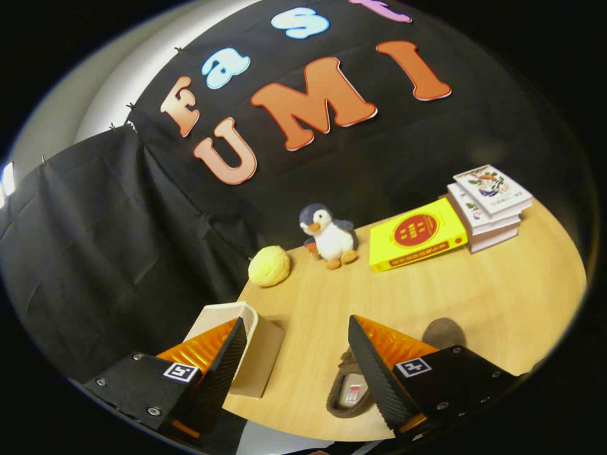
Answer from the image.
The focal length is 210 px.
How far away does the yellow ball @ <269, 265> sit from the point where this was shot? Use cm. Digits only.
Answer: 69.3
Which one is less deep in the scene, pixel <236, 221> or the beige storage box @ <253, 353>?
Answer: beige storage box @ <253, 353>
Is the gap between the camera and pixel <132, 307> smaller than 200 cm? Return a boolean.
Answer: true
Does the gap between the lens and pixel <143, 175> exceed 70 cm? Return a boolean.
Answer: true
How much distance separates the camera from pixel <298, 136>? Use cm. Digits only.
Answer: 70.2
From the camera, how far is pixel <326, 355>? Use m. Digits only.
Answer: 0.372
